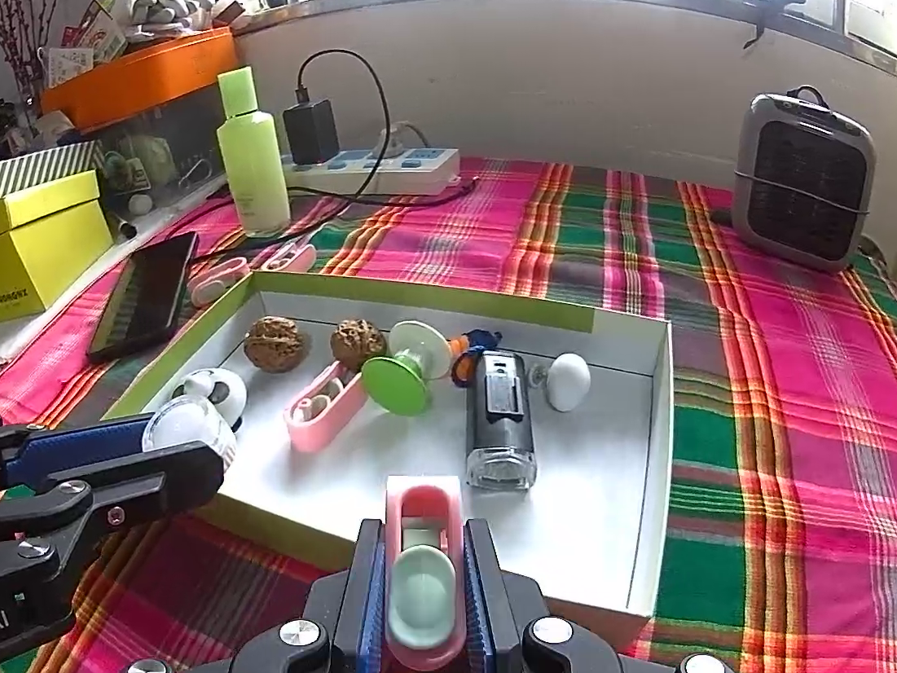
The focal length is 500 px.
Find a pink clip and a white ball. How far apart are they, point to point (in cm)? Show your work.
Pink clip: at (323, 409), depth ≈ 23.3 cm
White ball: at (568, 376), depth ≈ 21.1 cm
Gap across the image ≈ 11.0 cm
Depth gap = 23.3 − 21.1 = 2.2 cm
Total distance = √(gap across the image² + depth gap²) = √(11.0² + 2.2²) = 11.2 cm
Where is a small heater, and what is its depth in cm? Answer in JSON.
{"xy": [803, 173], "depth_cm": 25.9}
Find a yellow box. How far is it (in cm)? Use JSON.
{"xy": [2, 261], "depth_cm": 35.4}
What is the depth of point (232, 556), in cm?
19.1
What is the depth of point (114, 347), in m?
0.305
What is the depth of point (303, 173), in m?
0.462
